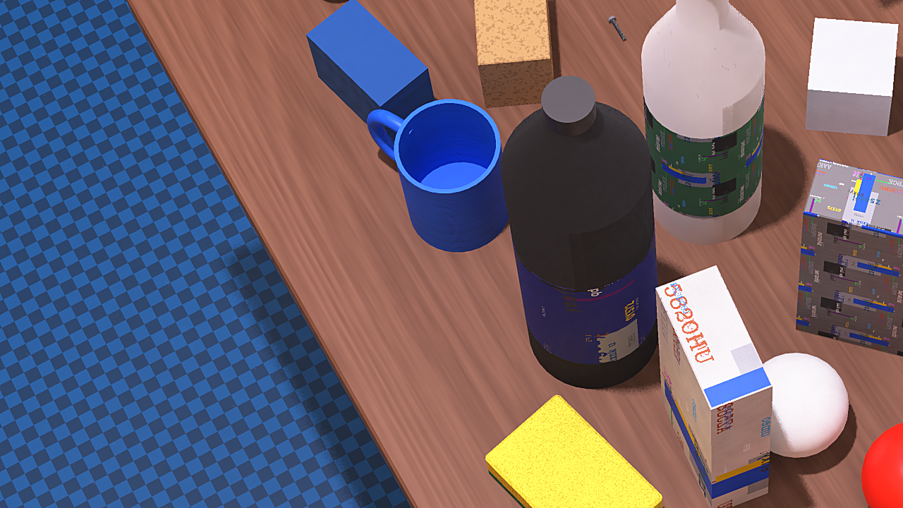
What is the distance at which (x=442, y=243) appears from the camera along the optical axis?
1.675m

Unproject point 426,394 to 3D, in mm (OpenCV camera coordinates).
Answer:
(-17, 94, 1640)

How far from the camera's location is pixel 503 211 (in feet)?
5.482

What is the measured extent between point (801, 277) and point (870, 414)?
11.1 cm

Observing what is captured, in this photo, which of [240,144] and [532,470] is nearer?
[532,470]

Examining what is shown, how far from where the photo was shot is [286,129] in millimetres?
1739

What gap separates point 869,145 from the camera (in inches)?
66.47

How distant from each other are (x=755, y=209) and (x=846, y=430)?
0.544 ft

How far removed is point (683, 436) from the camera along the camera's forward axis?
5.185 feet

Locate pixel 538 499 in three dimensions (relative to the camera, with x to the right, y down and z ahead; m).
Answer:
(0.055, 0.157, 1.571)

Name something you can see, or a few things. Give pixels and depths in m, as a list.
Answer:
- block [368,65]: 1.687 m
- box [513,50]: 1.679 m

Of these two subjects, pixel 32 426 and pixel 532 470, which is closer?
pixel 532 470

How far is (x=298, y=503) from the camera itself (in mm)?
2330

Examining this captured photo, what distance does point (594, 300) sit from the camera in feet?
4.942

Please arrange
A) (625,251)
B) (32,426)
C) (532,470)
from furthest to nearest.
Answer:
(32,426) → (532,470) → (625,251)

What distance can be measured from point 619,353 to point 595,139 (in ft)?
0.772

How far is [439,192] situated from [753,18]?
288mm

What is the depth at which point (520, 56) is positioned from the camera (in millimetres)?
1676
